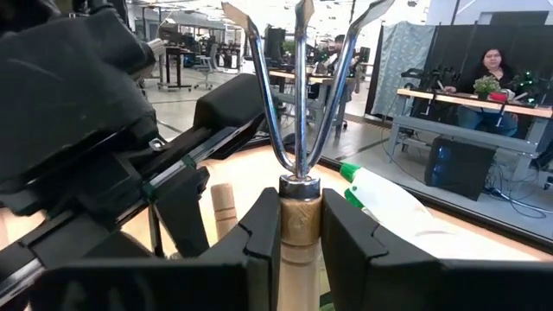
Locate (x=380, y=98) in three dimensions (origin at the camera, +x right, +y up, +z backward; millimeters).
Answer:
(1659, 866, -4415)

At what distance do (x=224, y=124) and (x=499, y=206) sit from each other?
3.08 metres

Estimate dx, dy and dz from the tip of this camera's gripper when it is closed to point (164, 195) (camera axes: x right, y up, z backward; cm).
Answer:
(-6.6, -0.2, -3.2)

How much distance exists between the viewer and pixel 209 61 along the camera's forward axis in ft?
16.64

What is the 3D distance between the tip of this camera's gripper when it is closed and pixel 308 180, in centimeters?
1.4

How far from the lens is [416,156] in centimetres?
344.8

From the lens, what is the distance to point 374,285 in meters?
0.06

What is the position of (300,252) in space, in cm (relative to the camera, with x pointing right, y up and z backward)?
(0.9, -3.5, -9.8)

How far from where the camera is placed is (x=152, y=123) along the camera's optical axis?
0.14 m

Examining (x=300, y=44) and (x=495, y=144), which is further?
(x=495, y=144)

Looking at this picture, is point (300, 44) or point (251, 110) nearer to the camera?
point (300, 44)

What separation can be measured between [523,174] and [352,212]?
3479 mm

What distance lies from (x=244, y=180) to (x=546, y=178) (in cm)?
362.6

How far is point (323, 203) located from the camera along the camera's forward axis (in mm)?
94

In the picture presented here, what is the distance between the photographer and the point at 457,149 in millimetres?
2605

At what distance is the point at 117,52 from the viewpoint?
0.310 feet

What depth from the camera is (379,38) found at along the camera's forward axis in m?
4.35

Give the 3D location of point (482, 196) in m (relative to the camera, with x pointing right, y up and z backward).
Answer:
(1.940, -0.399, -2.604)

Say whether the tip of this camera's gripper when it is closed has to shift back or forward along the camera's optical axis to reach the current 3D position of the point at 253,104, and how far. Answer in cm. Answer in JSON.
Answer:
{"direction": "forward", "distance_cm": 5.4}

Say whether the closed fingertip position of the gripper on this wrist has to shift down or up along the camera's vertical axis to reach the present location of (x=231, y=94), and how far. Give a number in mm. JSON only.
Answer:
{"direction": "up", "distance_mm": 52}

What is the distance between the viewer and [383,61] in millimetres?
4290

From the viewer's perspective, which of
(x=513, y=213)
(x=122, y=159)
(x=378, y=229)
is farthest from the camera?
(x=513, y=213)

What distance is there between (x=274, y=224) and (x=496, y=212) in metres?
2.99

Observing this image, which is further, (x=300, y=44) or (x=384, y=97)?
(x=384, y=97)

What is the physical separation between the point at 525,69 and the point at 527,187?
1333 millimetres

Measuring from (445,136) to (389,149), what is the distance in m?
0.69

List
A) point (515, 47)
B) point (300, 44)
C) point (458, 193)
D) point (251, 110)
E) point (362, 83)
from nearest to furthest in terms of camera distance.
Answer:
1. point (300, 44)
2. point (251, 110)
3. point (458, 193)
4. point (515, 47)
5. point (362, 83)
